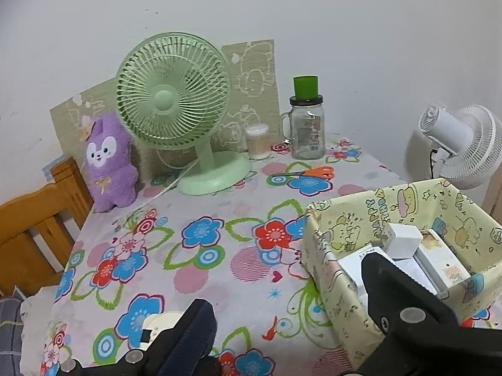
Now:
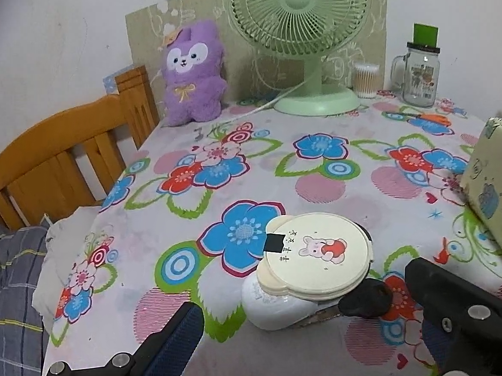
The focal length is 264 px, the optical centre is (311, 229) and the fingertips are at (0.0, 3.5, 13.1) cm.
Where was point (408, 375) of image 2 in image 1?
out of view
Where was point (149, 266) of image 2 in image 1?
[89, 347]
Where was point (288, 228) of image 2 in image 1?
[155, 324]
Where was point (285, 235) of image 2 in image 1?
[152, 330]
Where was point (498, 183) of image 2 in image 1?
[317, 267]
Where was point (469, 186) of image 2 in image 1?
[307, 264]
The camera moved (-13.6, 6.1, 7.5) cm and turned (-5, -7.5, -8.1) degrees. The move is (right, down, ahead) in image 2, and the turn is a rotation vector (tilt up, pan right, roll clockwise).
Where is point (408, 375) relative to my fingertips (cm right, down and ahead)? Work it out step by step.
In image 1: out of view, so can't triangulate
Depth ≈ 14.0 cm
Right of the camera ≈ 6.1 cm
Down from the camera ≈ 9.2 cm
From the fingertips = (right, down, depth) − fingertips = (6.1, 9.2, 14.0) − (0.0, 3.5, 13.1) = (6.1, 5.7, 0.9) cm
Between the fingers? no
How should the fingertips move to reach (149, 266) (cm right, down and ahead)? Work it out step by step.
In image 1: (89, 347)
Lens distortion: too large to triangulate
Depth ≈ 20.8 cm
Right of the camera ≈ -14.8 cm
Down from the camera ≈ 3.4 cm
From the fingertips = (right, down, depth) − fingertips = (-14.8, 3.4, 20.8) − (0.0, 3.5, 13.1) = (-14.8, -0.1, 7.7) cm
Between the fingers? no
